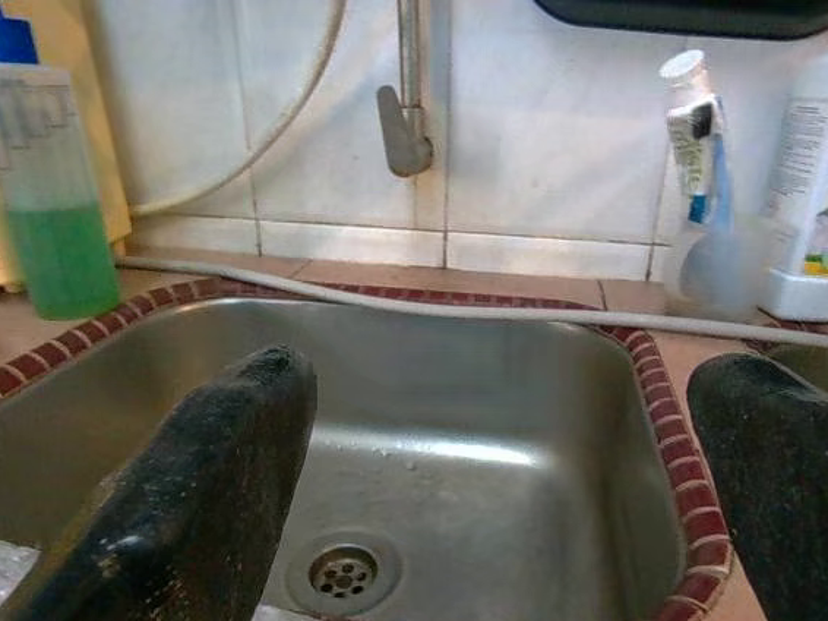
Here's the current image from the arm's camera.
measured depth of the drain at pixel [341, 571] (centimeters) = 44.7
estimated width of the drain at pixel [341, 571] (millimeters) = 51
